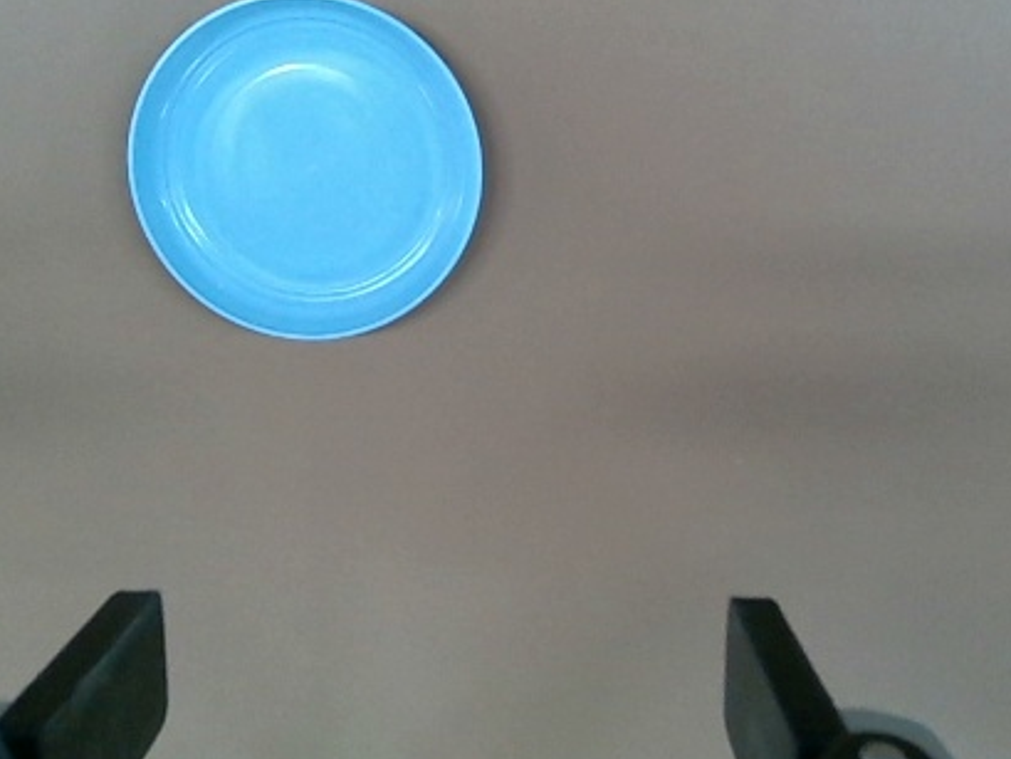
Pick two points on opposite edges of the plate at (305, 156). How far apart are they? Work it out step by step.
Actual span ≈ 19.7 cm
Edge pixels: (129, 164), (480, 164)
Apparent span = 480 - 129 = 351 px
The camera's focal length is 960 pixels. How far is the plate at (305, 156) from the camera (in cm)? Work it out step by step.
Distance from the camera = focal length * actual span / apparent span = 960 * 19.7 / 351 = 53.9 cm
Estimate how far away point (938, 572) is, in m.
0.635
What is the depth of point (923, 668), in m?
0.653
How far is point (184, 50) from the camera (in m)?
0.525
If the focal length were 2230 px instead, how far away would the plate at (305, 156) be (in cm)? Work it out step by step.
Distance from the camera = focal length * actual span / apparent span = 2230 * 19.7 / 351 = 125.2 cm
